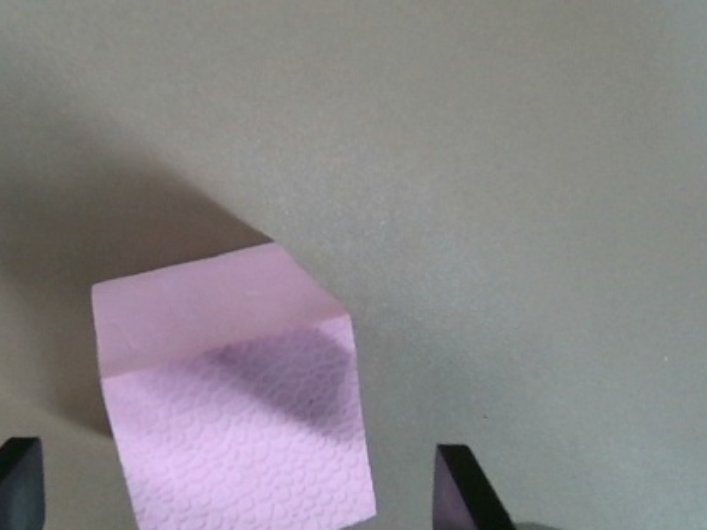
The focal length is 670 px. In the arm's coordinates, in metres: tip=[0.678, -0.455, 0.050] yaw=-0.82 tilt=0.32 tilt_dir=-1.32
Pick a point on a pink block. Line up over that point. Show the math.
Pink block: pixel (234, 407)
Where the gripper would land: (239, 476)
Gap right in the image: about -0.002 m
Gap up in the image: about 0.021 m
Image right, in the arm's axes = (cos(yaw), sin(yaw)) = (cos(-0.82), sin(-0.82)) = (0.682, -0.731)
Image up, in the arm's axes = (-sin(yaw), cos(yaw)) = (0.731, 0.682)
Move = gap right * image right + gap up * image up = -0.002 * (0.682, -0.731) + 0.021 * (0.731, 0.682) = (0.014, 0.016) m
Goal = tip + move = (0.678, -0.455) + (0.014, 0.016) = (0.692, -0.439) m
Distance to move = sqrt(0.014^2 + 0.016^2) = 0.021 m
Lined up before the move (within 0.02 m)? 0.021 >= 0.02, so no
